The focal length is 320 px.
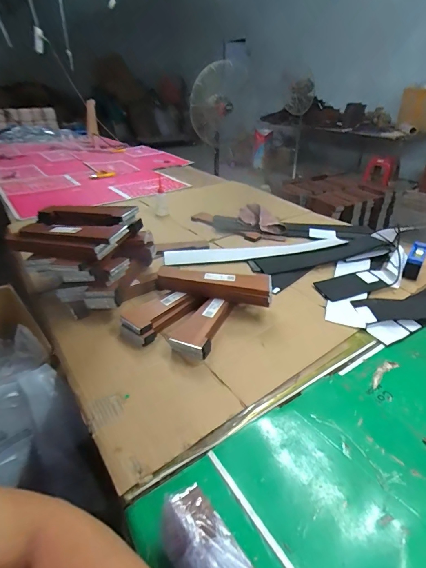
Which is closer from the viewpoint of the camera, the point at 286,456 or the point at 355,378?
the point at 286,456

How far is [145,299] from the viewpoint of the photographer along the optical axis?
0.86 metres

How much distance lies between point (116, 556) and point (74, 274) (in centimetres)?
56.2

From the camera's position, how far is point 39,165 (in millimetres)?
2237

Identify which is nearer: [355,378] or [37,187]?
[355,378]

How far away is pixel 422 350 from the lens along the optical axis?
73.6 centimetres

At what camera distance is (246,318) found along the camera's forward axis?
0.85 metres

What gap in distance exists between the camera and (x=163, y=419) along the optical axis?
1.935 feet

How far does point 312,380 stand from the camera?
67.8 cm

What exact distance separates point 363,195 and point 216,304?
1.96m

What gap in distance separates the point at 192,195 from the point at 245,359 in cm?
111.9

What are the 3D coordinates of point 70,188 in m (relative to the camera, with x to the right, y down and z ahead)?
(-0.753, -0.505, 1.714)

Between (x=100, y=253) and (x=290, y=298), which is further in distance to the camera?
(x=290, y=298)

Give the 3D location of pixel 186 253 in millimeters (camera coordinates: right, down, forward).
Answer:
(-90, -104, 1110)

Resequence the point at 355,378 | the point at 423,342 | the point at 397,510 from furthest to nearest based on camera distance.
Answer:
the point at 423,342
the point at 355,378
the point at 397,510

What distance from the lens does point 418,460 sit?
1.749ft

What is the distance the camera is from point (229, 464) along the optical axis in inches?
20.95

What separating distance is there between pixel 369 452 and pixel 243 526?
9.68 inches

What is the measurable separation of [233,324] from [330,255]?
1.487 feet

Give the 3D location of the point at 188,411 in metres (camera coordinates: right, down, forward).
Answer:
(-0.046, 0.238, 0.606)

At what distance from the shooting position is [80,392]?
649 millimetres

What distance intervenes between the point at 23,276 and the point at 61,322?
20.8 cm

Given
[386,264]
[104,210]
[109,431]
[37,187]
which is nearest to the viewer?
[109,431]
